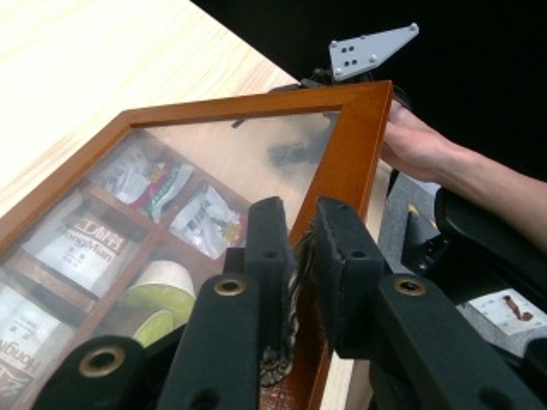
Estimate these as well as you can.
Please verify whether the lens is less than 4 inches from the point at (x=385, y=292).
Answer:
yes
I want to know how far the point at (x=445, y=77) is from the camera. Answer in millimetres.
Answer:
1028 millimetres
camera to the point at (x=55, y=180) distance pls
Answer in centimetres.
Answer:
23.7 centimetres
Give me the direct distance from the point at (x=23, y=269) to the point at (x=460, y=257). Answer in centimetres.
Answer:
47.5 centimetres
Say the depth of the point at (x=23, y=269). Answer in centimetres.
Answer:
19.8 centimetres
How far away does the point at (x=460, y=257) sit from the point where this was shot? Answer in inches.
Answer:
19.0 inches
